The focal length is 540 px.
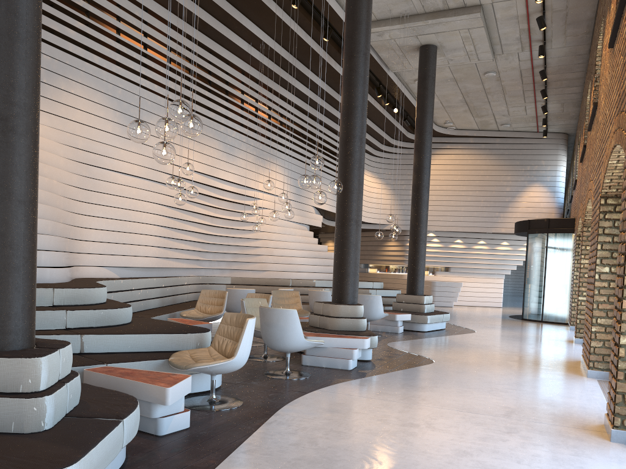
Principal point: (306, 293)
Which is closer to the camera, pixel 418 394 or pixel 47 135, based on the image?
pixel 418 394

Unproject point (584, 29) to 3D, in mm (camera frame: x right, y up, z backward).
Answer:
(5474, 5210, -10636)

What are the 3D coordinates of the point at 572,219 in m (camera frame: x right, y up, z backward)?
(6.88, 1.90, -13.95)

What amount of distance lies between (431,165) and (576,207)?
6575mm

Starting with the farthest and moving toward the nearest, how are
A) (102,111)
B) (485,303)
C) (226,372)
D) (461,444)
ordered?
1. (485,303)
2. (102,111)
3. (226,372)
4. (461,444)

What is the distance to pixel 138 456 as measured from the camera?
3316 mm

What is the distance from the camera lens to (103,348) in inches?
184

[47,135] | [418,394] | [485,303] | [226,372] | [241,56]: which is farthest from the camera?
[485,303]

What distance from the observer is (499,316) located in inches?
626

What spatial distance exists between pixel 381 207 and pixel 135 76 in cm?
1226

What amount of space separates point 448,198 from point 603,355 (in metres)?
13.2

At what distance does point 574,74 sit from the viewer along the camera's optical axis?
13.0 meters

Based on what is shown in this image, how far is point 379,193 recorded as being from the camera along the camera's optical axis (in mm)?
19329

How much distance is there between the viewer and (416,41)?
11.2 metres

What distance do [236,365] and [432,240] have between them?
16271 millimetres

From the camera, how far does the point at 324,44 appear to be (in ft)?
37.6

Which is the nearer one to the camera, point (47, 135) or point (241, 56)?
point (47, 135)

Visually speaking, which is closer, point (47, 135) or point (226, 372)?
point (226, 372)

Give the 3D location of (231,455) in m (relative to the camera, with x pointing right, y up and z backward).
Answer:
(-0.47, -1.02, -3.38)

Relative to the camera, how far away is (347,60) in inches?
294

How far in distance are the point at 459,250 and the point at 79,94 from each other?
15.3m

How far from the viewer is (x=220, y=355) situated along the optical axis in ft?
15.9

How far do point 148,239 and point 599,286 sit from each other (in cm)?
666
